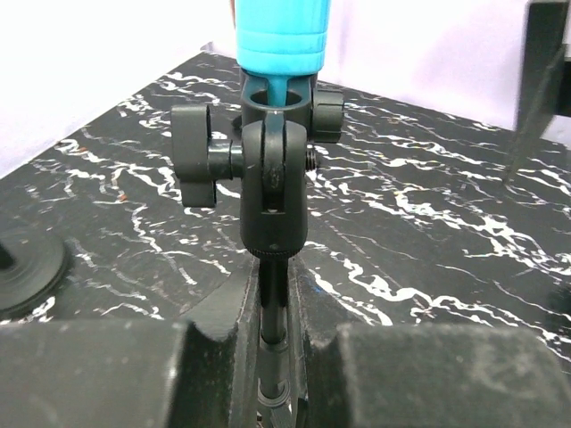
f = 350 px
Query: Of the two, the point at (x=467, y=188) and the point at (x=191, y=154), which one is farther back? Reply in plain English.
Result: The point at (x=467, y=188), I'd say.
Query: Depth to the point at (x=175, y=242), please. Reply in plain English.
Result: The point at (x=175, y=242) sits about 0.40 meters away.
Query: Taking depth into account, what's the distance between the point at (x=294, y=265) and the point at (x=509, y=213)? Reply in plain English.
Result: Estimated: 0.44 meters.
